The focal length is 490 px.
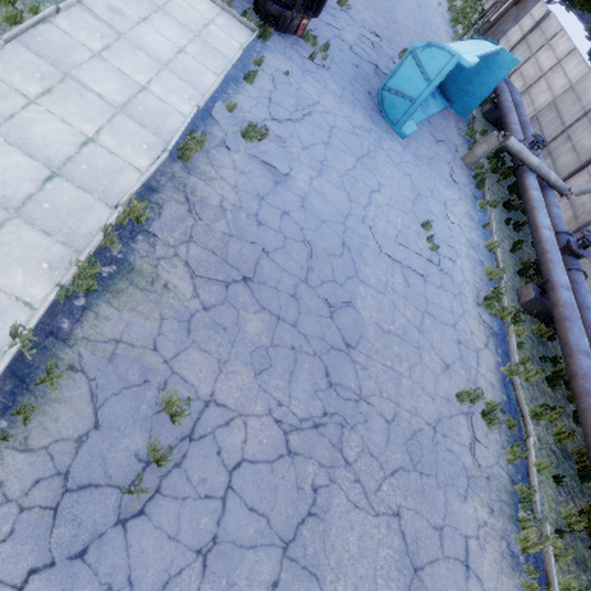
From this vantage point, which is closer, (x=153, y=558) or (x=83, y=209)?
(x=153, y=558)

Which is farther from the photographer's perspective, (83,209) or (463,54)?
(463,54)

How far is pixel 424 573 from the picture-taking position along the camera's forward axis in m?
7.48

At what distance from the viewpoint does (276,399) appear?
7336mm

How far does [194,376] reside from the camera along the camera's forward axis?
22.0 ft

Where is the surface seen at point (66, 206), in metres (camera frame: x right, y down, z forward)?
(-3.25, -1.29, 6.72)

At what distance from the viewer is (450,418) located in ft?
30.9

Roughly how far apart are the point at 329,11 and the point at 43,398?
638 inches

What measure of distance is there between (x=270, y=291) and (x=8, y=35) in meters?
5.98

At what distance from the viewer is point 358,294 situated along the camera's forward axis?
9.61 meters

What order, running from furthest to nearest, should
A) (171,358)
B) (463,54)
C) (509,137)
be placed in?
(509,137), (463,54), (171,358)

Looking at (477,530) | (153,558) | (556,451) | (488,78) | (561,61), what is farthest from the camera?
(561,61)

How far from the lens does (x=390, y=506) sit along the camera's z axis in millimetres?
7671

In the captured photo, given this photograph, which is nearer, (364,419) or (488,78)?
(364,419)

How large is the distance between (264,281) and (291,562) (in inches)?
156

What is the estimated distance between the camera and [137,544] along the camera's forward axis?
5.47m

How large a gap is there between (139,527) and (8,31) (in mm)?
7787

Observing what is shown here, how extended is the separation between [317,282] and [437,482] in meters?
3.81

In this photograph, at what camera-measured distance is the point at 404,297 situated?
10.5 metres

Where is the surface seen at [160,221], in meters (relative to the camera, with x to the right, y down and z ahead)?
(-2.12, -1.19, 7.51)

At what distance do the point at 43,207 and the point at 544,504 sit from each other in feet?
33.1

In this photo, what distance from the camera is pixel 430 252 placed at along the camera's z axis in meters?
12.1

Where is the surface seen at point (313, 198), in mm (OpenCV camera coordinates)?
(372, -2118, 10273)
